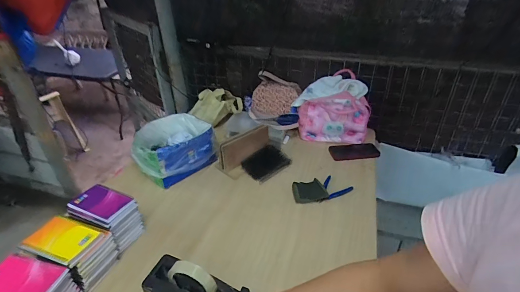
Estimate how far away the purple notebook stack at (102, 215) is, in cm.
72.4
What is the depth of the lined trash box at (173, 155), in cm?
97.4
